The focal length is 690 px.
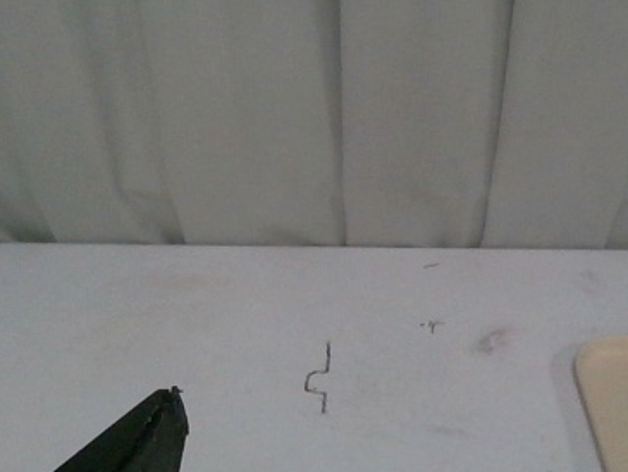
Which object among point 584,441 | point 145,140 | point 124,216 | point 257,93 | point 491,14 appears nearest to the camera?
point 584,441

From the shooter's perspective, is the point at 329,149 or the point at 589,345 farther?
the point at 329,149

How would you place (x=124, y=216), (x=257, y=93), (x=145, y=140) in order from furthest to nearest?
(x=124, y=216), (x=145, y=140), (x=257, y=93)

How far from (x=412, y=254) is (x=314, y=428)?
8.44 inches

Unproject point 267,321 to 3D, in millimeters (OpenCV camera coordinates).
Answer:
(-34, 64, 526)

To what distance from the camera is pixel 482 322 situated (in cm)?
50.7

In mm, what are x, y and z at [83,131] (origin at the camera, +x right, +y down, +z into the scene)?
(-176, -80, 549)

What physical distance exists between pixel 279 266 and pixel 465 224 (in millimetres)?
161

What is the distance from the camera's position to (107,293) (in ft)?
1.871

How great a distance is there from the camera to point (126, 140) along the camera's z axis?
1.831ft

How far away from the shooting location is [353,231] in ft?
1.929

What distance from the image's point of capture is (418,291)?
0.547m

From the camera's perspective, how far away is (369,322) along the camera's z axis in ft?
1.692

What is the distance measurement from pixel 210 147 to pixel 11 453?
0.251 meters

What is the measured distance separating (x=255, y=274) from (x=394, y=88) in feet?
0.644

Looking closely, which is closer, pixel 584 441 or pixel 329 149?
pixel 584 441

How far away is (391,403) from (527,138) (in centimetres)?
22.2

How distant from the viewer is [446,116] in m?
0.503

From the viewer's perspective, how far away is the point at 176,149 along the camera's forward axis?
21.53 inches

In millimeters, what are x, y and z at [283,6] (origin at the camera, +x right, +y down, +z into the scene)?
(-20, -156, 472)

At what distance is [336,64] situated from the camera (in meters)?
0.496

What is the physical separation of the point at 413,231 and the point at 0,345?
1.075ft
